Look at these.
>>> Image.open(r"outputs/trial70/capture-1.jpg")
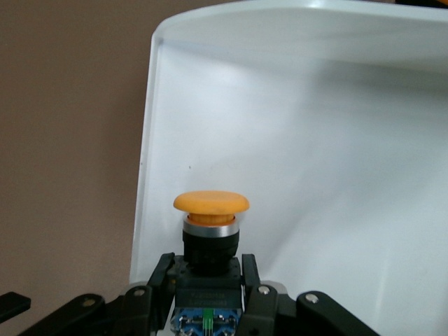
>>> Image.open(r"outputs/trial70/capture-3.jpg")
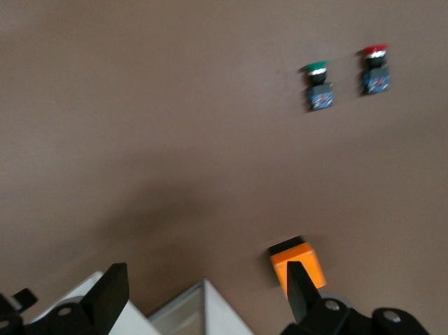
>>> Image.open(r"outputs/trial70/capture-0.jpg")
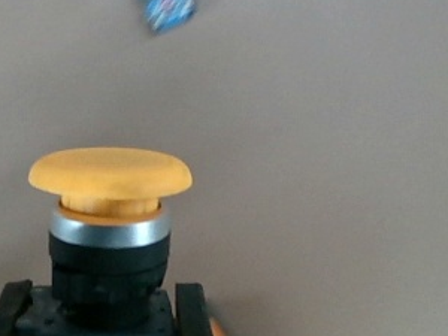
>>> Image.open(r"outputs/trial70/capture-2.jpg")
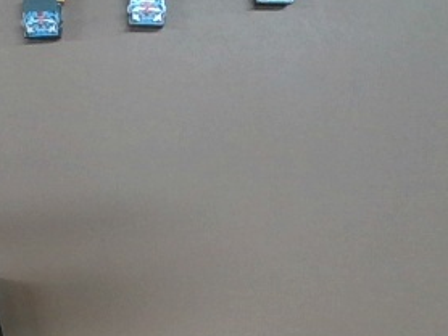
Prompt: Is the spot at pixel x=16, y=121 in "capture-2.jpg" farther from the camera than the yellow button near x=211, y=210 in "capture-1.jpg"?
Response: yes

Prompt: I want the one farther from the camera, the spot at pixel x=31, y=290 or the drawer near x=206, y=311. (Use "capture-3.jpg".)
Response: the spot at pixel x=31, y=290

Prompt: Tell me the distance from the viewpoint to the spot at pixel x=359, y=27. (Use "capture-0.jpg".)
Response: 46.0 cm

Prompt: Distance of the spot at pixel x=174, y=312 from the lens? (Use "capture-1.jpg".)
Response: 12.7 cm

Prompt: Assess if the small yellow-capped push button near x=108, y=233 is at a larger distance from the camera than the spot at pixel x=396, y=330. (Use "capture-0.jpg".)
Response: no

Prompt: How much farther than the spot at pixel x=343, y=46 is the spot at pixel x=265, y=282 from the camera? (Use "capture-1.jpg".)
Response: 3.9 cm

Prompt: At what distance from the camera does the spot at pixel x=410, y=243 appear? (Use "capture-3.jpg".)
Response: 55.7 cm

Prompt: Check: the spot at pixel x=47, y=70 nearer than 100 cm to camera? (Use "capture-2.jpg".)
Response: yes

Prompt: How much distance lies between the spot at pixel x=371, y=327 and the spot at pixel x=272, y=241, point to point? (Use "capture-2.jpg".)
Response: 13.8 cm

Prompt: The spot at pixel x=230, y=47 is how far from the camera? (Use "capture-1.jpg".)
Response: 19.2 cm

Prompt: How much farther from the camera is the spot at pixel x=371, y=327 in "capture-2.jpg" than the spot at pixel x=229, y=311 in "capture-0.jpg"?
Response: 13.4 cm

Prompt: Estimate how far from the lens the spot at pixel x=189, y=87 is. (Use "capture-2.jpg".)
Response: 62.3 cm

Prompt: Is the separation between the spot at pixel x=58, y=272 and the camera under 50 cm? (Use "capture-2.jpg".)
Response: no

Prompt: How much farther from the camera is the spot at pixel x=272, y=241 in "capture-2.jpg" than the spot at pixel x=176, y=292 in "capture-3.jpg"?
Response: 10.0 cm

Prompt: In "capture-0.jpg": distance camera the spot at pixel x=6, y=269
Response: 51.9 cm

